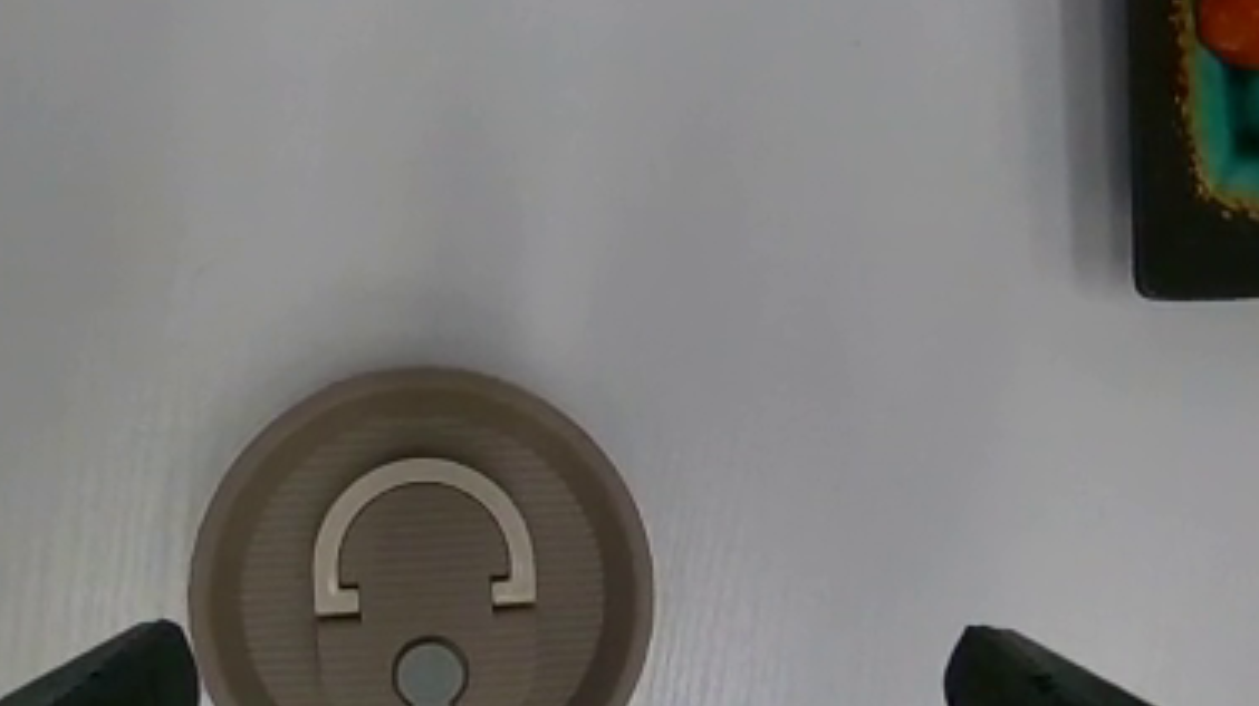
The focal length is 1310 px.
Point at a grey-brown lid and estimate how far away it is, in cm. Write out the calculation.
Pixel: (426, 560)
Edge pixels: (192, 597), (651, 597)
Apparent size = 651 - 192 = 459 px
Real size: about 11.4 cm
Distance from the camera = focal length * real size / apparent size = 1310 * 11.4 / 459 = 32.5 cm
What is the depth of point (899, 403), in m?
0.360
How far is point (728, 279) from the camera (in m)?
0.353
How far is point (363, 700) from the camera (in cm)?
32.5
